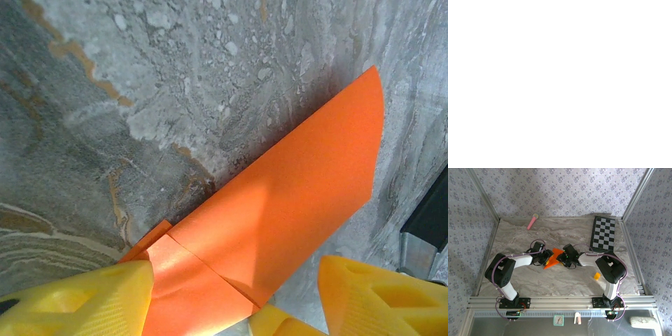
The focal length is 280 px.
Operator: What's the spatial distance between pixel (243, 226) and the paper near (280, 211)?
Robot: 0.8 in
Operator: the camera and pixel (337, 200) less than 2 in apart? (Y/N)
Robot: N
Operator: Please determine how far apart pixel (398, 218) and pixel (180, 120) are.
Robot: 12.0 in
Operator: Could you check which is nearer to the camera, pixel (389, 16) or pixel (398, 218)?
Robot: pixel (389, 16)
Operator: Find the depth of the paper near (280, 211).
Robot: 4.7 in
